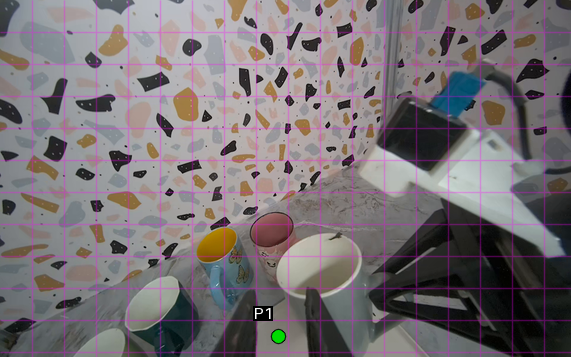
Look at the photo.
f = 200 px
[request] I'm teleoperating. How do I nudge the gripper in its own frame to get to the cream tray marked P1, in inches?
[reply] Left by 0.1 in; down by 11.1 in; forward by 5.5 in.
